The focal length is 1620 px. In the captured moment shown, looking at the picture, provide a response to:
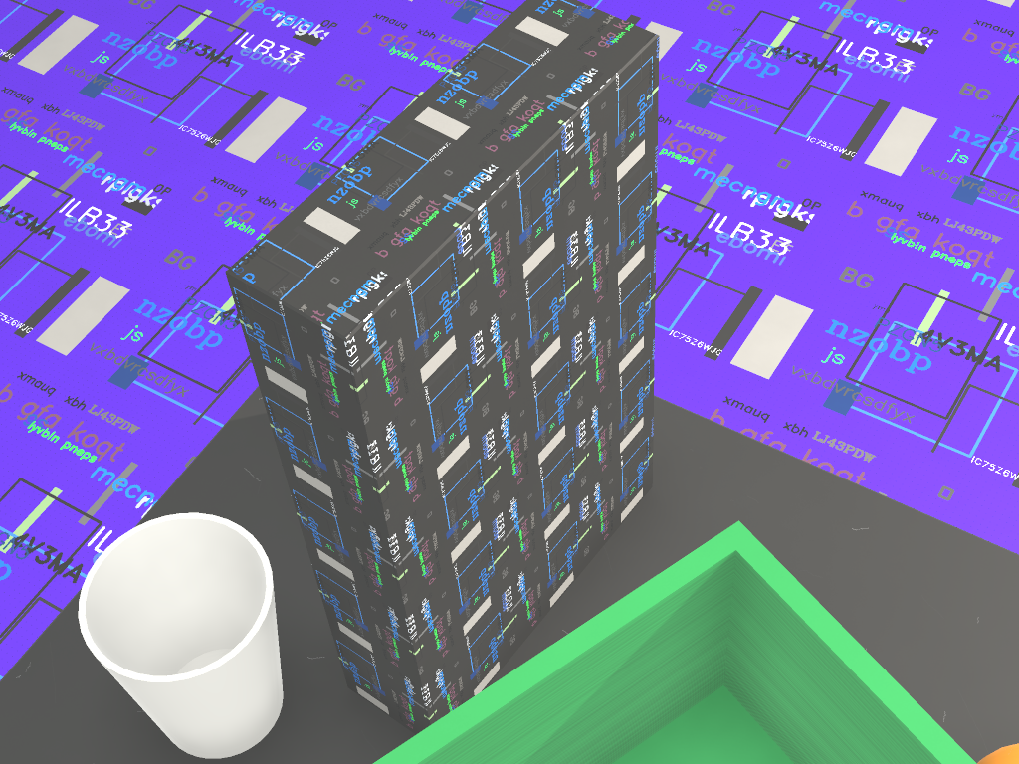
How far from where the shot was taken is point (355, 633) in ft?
2.316

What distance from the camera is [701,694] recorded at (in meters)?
0.745

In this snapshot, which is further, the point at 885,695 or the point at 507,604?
the point at 507,604

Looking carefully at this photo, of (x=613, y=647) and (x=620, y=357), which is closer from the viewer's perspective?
(x=613, y=647)

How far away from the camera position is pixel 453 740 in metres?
0.619

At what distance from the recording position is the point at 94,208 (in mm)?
2239

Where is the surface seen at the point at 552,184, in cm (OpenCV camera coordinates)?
(1.6, -7.1, 58.3)

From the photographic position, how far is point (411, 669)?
692 millimetres

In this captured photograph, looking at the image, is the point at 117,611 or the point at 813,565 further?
the point at 813,565

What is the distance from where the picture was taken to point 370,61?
2.395m

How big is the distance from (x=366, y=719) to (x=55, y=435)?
133.8cm

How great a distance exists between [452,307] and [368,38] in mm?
1937

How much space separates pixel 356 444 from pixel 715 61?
188.1 cm

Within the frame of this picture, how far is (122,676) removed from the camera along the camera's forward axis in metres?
0.670

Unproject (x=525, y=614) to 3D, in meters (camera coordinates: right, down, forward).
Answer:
(0.008, 0.109, 0.762)

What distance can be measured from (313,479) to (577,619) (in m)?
0.215

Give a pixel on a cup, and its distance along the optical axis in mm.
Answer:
(187, 623), 762 mm

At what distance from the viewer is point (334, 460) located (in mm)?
588
